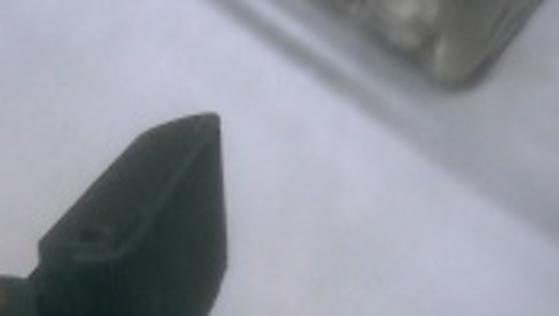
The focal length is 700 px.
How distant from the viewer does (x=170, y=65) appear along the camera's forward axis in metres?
0.256

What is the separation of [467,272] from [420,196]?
2.8 centimetres

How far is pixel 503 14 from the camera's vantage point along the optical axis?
194 millimetres

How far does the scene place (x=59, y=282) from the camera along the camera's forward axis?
70 millimetres

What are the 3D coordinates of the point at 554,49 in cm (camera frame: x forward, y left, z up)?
(21.8, -9.1, 3.6)

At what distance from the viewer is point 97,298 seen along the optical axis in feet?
0.229

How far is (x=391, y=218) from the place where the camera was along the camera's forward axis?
0.718 ft

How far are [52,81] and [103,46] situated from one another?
0.022 metres

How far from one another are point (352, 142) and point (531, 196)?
6.0 cm

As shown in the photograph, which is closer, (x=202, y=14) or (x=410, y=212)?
(x=410, y=212)

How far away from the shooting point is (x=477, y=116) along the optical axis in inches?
8.65

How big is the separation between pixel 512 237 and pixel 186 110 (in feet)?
0.389

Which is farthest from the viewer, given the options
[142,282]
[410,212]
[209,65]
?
[209,65]

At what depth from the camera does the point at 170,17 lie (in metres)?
0.261

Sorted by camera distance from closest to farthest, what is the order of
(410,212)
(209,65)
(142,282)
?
1. (142,282)
2. (410,212)
3. (209,65)

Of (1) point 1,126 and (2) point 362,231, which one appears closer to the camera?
(2) point 362,231

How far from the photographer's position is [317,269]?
0.221m

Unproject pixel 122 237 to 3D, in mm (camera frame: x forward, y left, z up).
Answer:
(72, 15, -8)

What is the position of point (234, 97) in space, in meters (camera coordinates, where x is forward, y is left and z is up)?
(0.245, 0.015, 0.021)

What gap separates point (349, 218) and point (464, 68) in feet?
0.196

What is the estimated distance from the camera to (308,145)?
233 mm

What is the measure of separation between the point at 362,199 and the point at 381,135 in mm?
22
